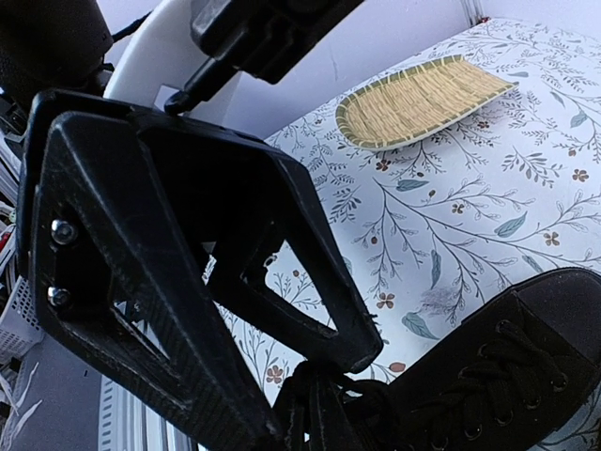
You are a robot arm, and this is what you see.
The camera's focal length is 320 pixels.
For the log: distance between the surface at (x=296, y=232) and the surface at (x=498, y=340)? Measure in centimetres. 12.4
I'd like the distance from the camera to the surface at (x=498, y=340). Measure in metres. 0.136
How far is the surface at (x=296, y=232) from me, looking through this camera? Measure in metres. 0.099
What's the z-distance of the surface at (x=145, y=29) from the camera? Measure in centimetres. 7.9
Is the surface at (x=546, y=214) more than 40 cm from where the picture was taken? no
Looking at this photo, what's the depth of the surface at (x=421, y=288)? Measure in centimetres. 22.5
